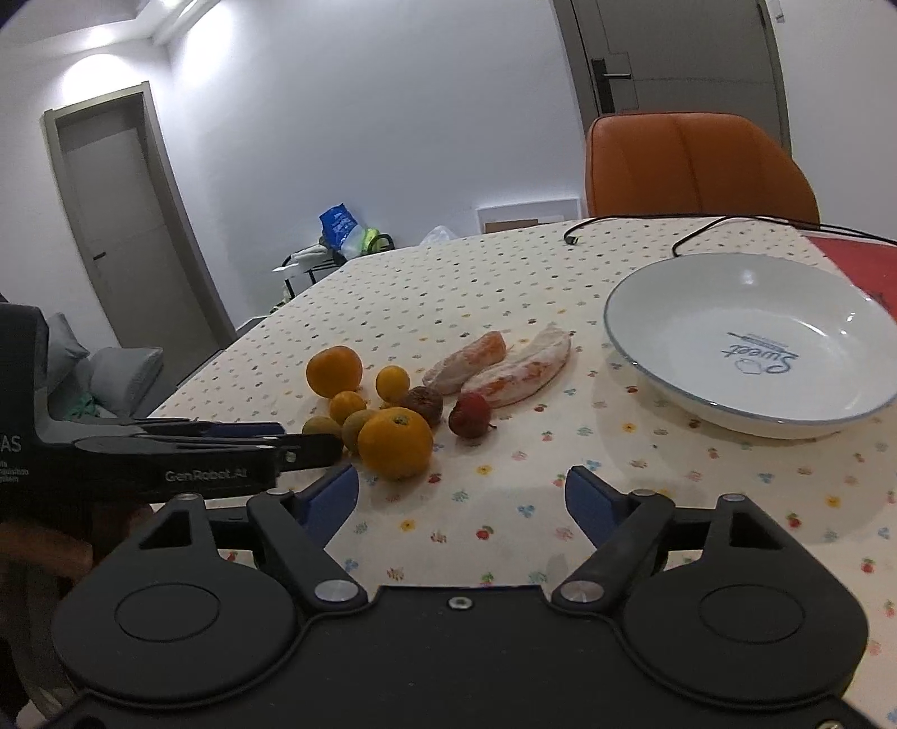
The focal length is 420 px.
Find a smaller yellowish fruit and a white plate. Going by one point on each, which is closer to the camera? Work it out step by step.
Smaller yellowish fruit: at (393, 381), depth ≈ 28.1 cm
White plate: at (764, 345), depth ≈ 22.8 cm
Comparison: 22.8 < 28.1
Answer: white plate
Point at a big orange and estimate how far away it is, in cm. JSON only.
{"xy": [334, 370], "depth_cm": 29.2}
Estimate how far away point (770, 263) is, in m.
0.257
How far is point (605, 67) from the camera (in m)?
1.254
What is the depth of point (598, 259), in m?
0.426
